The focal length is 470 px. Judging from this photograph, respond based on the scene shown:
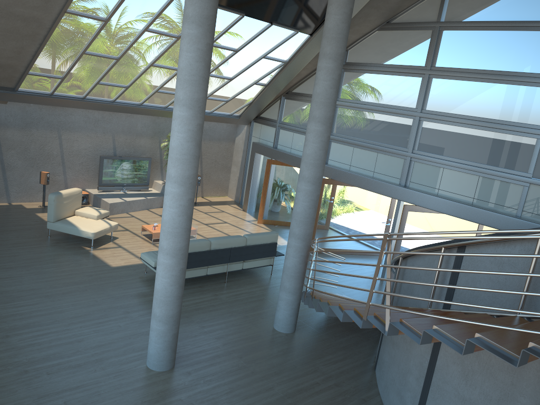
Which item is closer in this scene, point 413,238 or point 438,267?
point 413,238

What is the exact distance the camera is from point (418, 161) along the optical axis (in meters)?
10.2

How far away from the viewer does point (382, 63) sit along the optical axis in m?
10.8

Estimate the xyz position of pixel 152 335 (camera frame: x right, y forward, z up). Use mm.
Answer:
(-1547, 6137, -1747)

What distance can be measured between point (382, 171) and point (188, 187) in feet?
20.8

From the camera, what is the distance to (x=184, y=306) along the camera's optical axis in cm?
813

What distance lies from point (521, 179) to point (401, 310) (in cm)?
633

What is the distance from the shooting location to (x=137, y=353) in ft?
21.4

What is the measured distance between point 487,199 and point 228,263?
5247 mm

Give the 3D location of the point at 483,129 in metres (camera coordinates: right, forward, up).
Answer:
(4.16, 9.13, 1.43)

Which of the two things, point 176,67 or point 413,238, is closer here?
point 413,238

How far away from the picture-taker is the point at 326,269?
11.1 m

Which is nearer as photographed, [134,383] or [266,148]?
[134,383]

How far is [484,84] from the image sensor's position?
29.8 ft

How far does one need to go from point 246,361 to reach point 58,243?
557cm

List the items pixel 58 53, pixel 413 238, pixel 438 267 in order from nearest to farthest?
pixel 413 238 → pixel 438 267 → pixel 58 53

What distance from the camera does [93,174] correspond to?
1362cm

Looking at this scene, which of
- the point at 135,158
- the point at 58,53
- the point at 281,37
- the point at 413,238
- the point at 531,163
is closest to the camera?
the point at 413,238

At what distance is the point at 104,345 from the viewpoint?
6.59 meters

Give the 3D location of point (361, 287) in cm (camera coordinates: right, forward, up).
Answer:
(202, 1030, -186)

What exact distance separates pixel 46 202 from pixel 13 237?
10.1 ft

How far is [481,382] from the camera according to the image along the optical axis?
4.47 metres

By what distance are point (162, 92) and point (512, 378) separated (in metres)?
10.4
